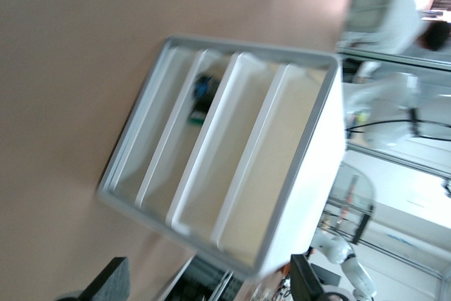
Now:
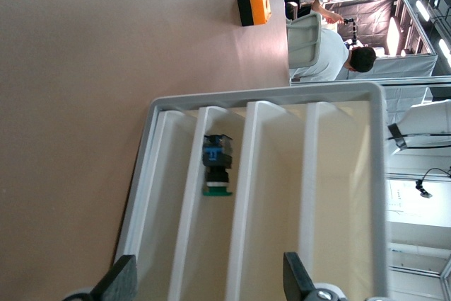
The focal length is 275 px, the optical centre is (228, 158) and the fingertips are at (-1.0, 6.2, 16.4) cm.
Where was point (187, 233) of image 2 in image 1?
[164, 148]
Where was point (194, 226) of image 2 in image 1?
[172, 146]
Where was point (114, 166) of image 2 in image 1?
[123, 82]
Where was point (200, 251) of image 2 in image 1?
[171, 164]
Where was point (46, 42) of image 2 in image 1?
out of view
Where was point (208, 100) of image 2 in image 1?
[212, 44]
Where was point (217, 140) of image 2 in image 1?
[206, 80]
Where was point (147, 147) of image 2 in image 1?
[153, 74]
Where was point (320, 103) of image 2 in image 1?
[290, 65]
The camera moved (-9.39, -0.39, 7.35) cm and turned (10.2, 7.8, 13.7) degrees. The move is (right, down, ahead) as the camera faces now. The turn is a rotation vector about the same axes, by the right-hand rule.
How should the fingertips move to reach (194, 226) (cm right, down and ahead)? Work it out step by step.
Match in image 1: (172, 146)
Lens distortion: small
Corrected for the turn = (172, 146) rotated by (-10.2, -7.8, -13.7) degrees = (136, 214)
Parallax in x = 136 - 194 = -58 px
Pixels from centre = 136 - 228 = -92 px
Depth = (focal length * move right - pixels from centre * move ahead) / parallax = (275 * (-9.39) - (-92) * 7.35) / (-58) = (-2582.25 - (-676.2)) / (-58) = -1906.05 / (-58) = 32.9 cm
Right of the camera = (x - centre x) * depth / focal length = (194 - 228) * 32.9 / 275 = -4.1 cm
Down from the camera = (y - centre y) * depth / focal length = (226 - 158) * 32.9 / 275 = 8.1 cm
From the fingertips = (right, down, depth) - fingertips = (-4.1, 8.1, 32.9) - (-1.0, 6.2, 16.4) = (-3.1, 1.9, 16.5) cm
Is that point where the fingertips would close? no
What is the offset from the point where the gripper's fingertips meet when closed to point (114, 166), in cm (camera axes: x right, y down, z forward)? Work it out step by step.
Match in image 1: (123, 82)
Lens distortion: small
Corrected for the turn = (123, 82) rotated by (-10.2, -7.8, -13.7) degrees = (71, 161)
Parallax in x = 71 - 114 = -43 px
Pixels from centre = 71 - 228 = -157 px
Depth = (focal length * move right - pixels from centre * move ahead) / parallax = (275 * (-9.39) - (-157) * 7.35) / (-43) = (-2582.25 - (-1153.95)) / (-43) = -1428.3 / (-43) = 33.2 cm
Right of the camera = (x - centre x) * depth / focal length = (114 - 228) * 33.2 / 275 = -13.8 cm
Down from the camera = (y - centre y) * depth / focal length = (166 - 158) * 33.2 / 275 = 1.0 cm
From the fingertips = (right, down, depth) - fingertips = (-13.8, 1.0, 33.2) - (-1.0, 6.2, 16.4) = (-12.8, -5.2, 16.8) cm
Is that point where the fingertips would close? no
